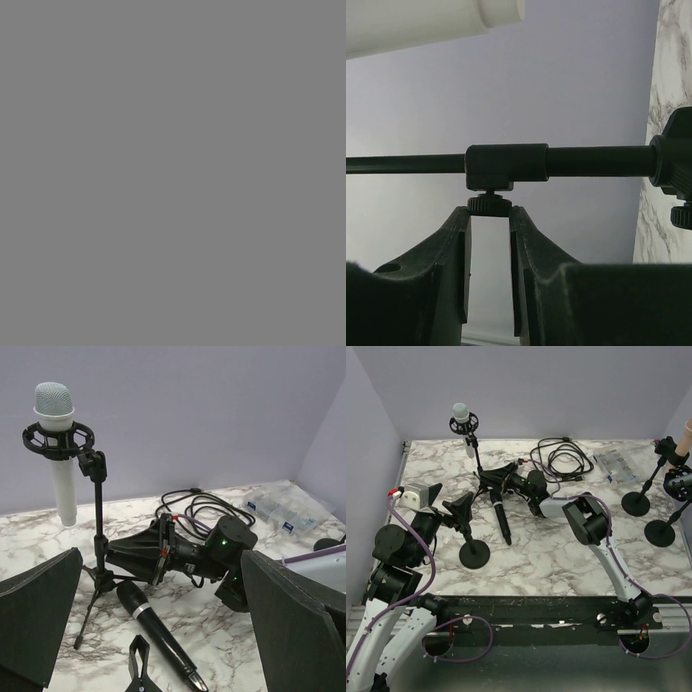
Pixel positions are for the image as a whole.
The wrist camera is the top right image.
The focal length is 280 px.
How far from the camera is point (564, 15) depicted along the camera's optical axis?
45.9 cm

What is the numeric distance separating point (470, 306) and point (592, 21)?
0.741 metres

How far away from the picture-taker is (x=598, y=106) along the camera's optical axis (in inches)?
19.90

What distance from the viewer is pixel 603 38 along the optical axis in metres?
0.461

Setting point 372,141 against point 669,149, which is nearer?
point 669,149

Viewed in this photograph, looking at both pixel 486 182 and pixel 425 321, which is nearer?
pixel 425 321

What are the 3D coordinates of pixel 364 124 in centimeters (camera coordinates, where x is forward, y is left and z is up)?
(62.5, 35.3, 11.1)

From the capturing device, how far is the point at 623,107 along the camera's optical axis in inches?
19.60

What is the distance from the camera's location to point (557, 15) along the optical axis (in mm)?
461

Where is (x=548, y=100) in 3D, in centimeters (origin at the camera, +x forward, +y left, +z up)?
(51.9, -5.3, 13.2)

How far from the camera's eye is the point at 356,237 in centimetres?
76.8

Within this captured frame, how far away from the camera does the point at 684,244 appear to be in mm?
293

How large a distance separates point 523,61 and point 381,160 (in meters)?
0.405

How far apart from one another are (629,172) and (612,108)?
0.409 metres

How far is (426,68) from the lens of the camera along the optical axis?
54.2cm

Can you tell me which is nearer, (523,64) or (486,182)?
(486,182)

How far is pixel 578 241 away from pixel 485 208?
21.28 inches
